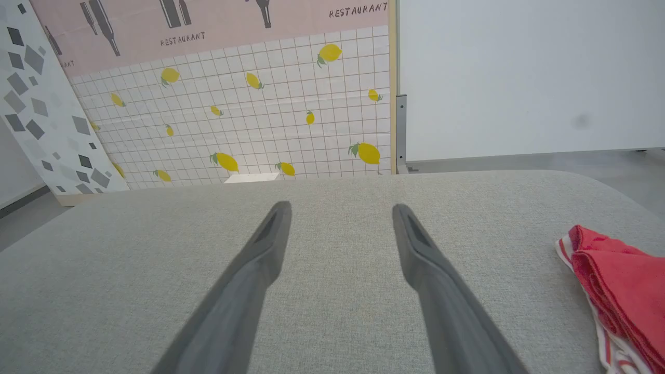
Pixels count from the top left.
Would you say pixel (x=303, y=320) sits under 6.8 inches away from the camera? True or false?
false

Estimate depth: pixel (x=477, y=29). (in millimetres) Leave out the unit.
894

